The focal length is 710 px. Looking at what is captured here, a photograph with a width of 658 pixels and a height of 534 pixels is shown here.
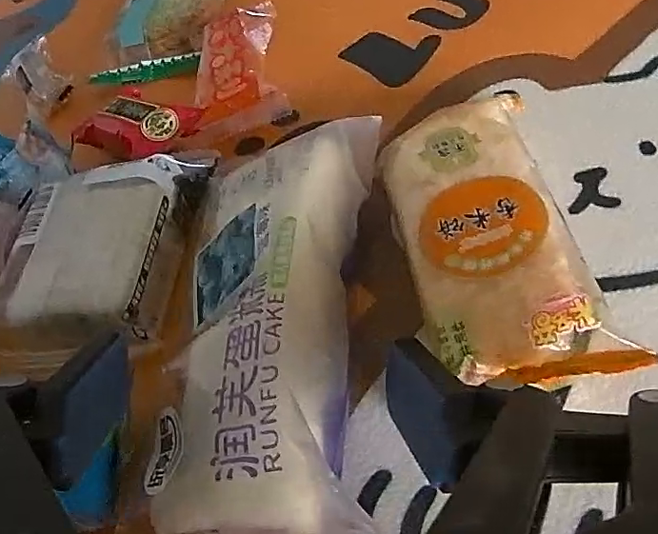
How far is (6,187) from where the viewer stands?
251 mm

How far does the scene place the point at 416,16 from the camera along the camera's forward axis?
29.4cm

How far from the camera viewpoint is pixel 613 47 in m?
0.241

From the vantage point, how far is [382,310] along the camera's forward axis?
197 millimetres

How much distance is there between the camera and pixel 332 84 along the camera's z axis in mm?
278

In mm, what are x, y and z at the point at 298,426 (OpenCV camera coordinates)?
(-6, 32, 140)

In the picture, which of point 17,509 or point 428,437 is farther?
point 428,437

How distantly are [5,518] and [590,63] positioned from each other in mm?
239

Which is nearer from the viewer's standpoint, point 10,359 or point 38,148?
point 10,359

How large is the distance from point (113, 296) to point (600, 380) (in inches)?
5.27

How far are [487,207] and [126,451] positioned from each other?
0.114 meters

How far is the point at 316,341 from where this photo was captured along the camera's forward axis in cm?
15.7

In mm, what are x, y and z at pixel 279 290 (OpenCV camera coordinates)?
(-11, 5, 163)

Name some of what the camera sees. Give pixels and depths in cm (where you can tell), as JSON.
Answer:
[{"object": "orange-label rice cake pack", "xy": [499, 250], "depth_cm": 16.6}, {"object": "clear-wrapped white bar", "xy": [87, 257]}, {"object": "white Runfu Cake pack", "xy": [274, 306], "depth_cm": 15.9}]

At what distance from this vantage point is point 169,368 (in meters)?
0.194

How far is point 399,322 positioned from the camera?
0.192 meters

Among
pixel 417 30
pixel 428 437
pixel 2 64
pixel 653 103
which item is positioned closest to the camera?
pixel 428 437

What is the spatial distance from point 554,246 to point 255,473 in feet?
0.278
